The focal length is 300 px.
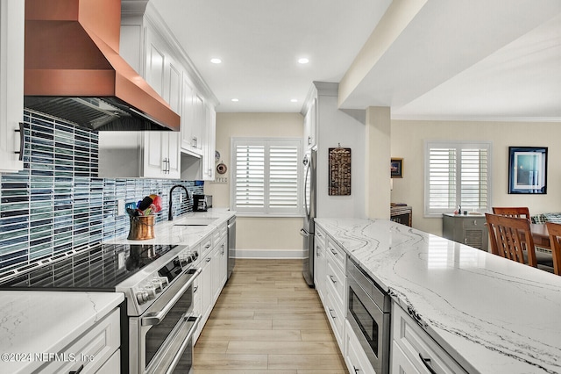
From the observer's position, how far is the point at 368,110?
3723mm

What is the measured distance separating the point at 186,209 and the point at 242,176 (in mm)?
1399

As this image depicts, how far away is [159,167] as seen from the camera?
2.29 m

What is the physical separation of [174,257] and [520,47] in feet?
11.4

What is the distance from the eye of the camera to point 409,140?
5.51 m

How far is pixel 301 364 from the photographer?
2.22 m

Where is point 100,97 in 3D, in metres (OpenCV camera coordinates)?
(-0.72, -0.36, 1.21)

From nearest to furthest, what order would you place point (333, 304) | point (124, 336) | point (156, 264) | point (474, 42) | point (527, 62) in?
point (124, 336) → point (156, 264) → point (474, 42) → point (333, 304) → point (527, 62)

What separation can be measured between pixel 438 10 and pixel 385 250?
54.1 inches

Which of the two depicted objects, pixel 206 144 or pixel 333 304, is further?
pixel 206 144

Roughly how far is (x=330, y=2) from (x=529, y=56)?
2318 millimetres

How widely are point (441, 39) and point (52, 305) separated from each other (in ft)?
7.81

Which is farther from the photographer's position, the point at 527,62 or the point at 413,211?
the point at 413,211

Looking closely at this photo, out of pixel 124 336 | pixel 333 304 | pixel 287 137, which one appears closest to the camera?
pixel 124 336

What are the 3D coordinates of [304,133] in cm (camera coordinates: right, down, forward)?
(41, -90, 516)

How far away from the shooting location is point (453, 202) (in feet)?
18.0

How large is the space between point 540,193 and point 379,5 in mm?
5517

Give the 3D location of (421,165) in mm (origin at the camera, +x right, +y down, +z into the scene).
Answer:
(2540, -388, 5496)

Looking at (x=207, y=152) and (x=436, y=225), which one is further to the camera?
(x=436, y=225)

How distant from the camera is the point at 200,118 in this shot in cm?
363

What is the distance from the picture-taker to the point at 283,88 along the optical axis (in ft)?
13.0

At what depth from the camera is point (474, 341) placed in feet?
2.68

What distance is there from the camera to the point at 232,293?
3594 mm
